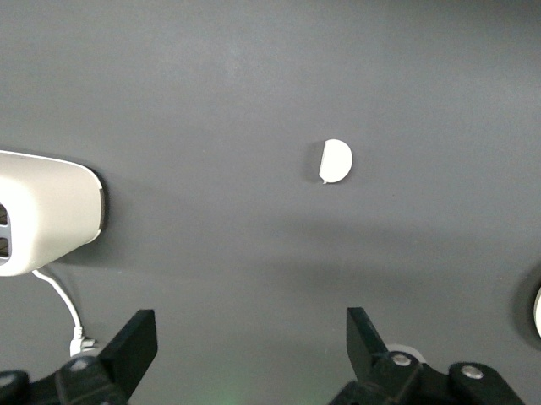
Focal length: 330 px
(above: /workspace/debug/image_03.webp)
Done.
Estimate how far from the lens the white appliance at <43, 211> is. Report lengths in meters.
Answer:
0.393m
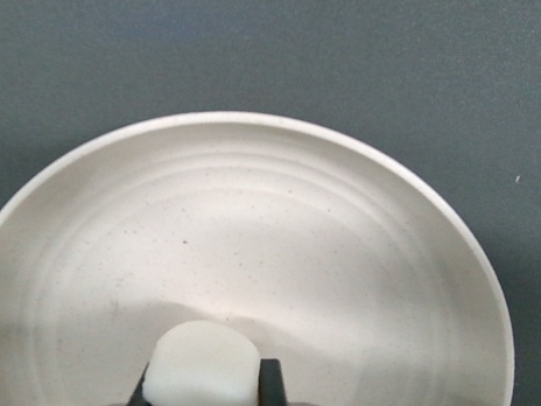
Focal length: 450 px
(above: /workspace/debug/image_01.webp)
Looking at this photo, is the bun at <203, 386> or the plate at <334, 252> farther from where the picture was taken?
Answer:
the plate
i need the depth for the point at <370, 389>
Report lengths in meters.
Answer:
0.179m
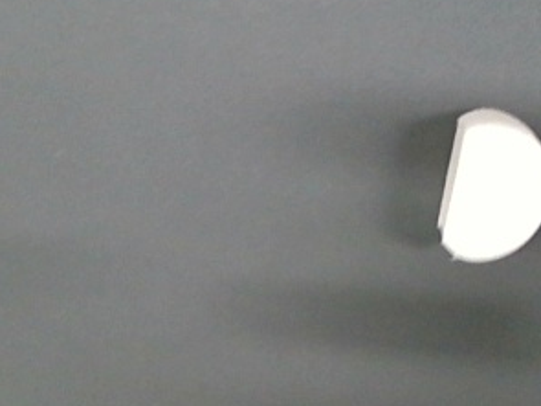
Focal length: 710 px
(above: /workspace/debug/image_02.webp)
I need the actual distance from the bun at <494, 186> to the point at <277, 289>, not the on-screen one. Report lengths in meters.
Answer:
0.121m
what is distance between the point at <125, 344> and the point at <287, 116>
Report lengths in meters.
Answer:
0.151m
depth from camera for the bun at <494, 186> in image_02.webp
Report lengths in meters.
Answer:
0.294m
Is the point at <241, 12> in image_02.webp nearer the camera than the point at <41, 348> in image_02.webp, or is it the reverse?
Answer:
the point at <241, 12> in image_02.webp
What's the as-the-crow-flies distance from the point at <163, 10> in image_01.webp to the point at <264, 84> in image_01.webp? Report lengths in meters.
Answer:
0.041m
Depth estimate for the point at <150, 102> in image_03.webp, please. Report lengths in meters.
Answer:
0.501m
